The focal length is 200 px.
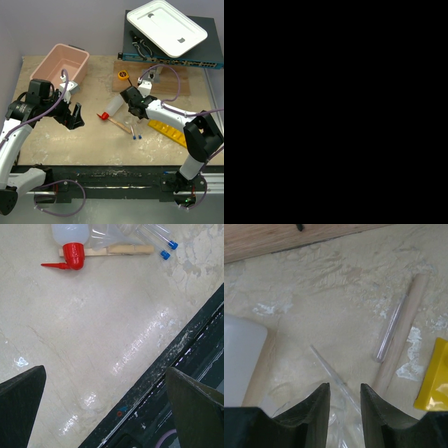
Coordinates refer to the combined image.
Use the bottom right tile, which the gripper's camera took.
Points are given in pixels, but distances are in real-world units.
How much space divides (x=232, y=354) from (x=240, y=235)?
0.130m

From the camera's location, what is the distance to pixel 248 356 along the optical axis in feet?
0.619

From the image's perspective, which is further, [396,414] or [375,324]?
[375,324]

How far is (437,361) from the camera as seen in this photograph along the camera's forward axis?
0.653ft

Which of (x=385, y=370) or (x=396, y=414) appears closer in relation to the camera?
(x=396, y=414)

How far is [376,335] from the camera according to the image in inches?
8.53

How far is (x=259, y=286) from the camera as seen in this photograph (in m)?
0.230

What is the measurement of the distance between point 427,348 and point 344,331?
0.091m

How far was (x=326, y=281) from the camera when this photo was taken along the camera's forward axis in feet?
0.733

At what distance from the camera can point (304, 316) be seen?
0.224 metres

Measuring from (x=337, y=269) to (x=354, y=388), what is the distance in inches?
5.13

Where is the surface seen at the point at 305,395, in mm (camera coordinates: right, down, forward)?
(-33, 65, 221)

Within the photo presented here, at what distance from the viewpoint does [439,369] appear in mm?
195

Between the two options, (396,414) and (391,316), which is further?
(391,316)

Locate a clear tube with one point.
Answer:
[388, 332]

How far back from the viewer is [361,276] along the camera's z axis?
220mm

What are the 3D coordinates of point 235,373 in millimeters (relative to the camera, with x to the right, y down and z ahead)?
(-89, 33, 184)

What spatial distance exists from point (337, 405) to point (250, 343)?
10.8 cm
